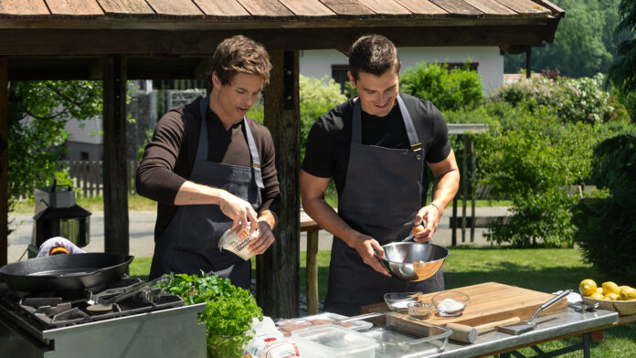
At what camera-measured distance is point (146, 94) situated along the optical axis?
18.7m

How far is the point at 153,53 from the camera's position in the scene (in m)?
3.71

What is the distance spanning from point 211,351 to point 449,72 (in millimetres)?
20559

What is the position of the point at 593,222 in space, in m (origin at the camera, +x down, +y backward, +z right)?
(0.50, -8.01, 3.15)

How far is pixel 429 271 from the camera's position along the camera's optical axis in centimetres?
245

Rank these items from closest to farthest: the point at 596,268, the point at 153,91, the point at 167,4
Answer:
1. the point at 167,4
2. the point at 596,268
3. the point at 153,91

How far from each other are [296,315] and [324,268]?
5.00 metres

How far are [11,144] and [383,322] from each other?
5.86 meters

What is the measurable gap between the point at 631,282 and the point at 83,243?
19.2 feet

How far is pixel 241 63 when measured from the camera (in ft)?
8.29

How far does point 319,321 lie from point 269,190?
693mm

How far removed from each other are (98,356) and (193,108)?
47.9 inches

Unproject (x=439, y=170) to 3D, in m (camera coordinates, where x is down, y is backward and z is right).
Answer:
(-0.04, -3.09, 0.53)

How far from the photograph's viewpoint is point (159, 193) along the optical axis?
94.0 inches

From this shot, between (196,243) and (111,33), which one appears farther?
(111,33)

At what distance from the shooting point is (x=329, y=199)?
1641cm

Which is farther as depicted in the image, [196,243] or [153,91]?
[153,91]

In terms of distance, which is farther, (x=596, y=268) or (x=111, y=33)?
(x=596, y=268)

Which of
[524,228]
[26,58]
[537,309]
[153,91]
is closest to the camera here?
[537,309]

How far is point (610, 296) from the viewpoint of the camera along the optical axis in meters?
2.90

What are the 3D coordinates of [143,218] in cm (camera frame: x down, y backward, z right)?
(79, -1390, -348)

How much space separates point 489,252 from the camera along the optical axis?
1067cm

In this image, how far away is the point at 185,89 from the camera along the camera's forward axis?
18.5m
